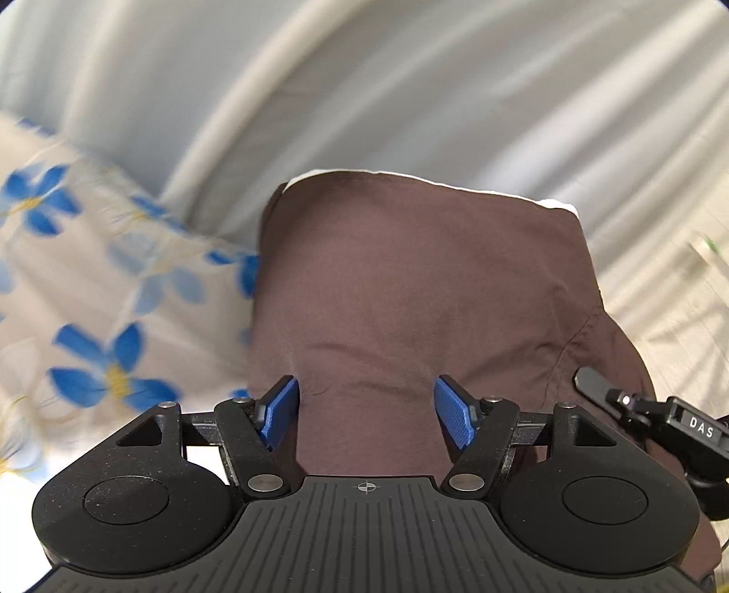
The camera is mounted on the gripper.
> What distance is the spot at (404, 485) from the camera at in cm? Digits only.
6.1
> Is the spot at (183, 195) at less than 16cm from the camera? Return a boolean.
false
> Which lies at a shorter distance from the camera: the spot at (324, 102) or the spot at (74, 305)?
spot at (74, 305)
> Estimate the distance from the camera to the spot at (105, 227). Measure in cm. Digits only.
26.5
> Now determine: the spot at (423, 583) or the spot at (471, 26), which is farther from the camera?
spot at (471, 26)
